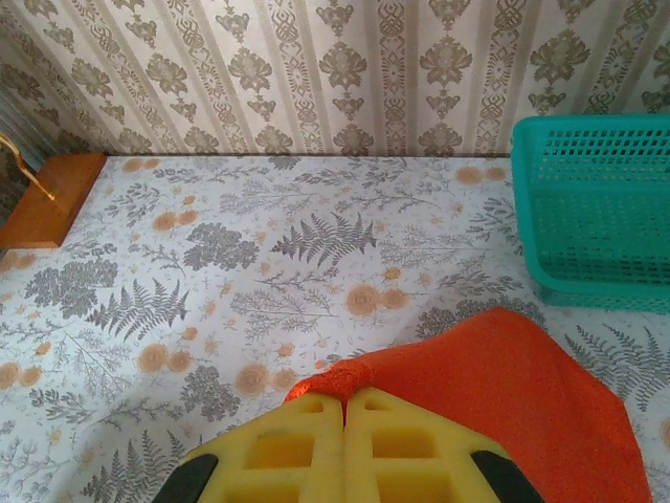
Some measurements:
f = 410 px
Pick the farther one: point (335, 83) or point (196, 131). Point (196, 131).
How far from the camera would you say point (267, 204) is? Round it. Roughly 26in.
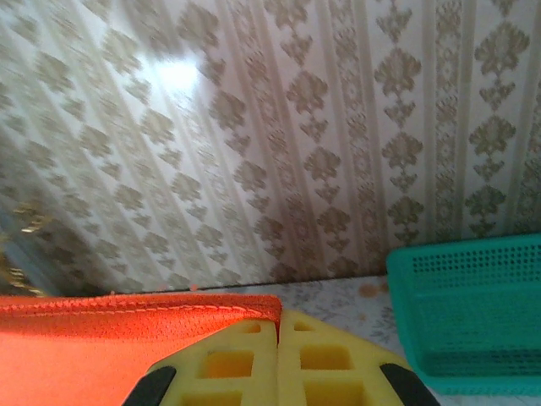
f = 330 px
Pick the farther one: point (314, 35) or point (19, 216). Point (19, 216).
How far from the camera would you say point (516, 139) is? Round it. Roughly 21in.
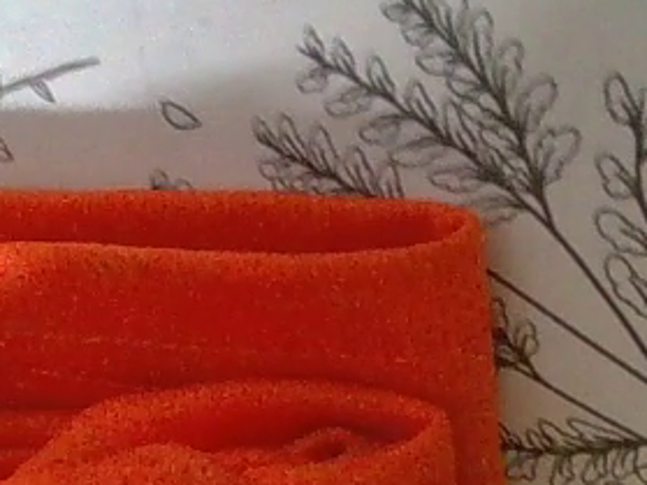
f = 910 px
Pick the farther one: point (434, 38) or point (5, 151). Point (5, 151).
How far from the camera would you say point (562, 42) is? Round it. Roughly 3in.
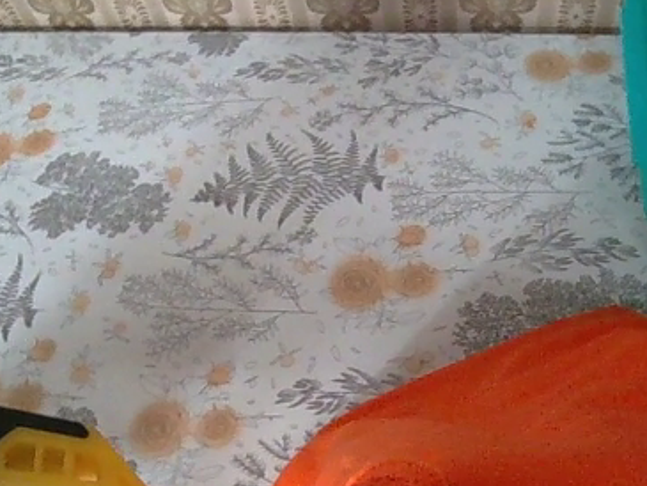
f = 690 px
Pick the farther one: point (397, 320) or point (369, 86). Point (369, 86).
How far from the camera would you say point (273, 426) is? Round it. Roughly 18in.
